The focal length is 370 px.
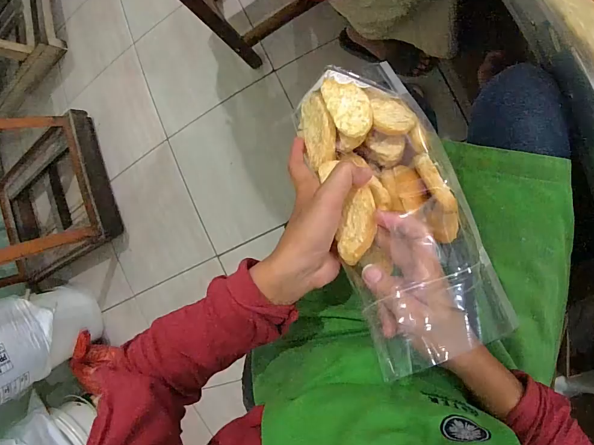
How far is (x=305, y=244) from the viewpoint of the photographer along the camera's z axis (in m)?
0.277

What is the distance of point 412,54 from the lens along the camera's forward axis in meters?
0.856

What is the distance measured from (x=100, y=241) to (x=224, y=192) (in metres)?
0.464

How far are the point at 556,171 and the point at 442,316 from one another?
0.168 meters

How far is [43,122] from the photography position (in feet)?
3.468

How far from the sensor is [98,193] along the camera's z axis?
43.71 inches

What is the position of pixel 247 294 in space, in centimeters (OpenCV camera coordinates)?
(-3.8, 5.6, 28.2)

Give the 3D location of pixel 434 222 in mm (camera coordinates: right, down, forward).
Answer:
(113, 0, 290)

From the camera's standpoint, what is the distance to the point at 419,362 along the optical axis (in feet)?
0.888

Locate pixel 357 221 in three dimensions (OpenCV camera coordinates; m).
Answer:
(0.048, -0.001, 0.295)

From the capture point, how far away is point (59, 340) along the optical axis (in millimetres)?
1028

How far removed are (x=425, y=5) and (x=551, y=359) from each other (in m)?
0.536

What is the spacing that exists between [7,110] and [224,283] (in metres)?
1.658

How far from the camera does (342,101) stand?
33.4 cm

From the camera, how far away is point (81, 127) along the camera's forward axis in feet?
3.638

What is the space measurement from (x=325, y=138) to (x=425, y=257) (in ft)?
0.482

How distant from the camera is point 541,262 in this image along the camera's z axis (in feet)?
0.943
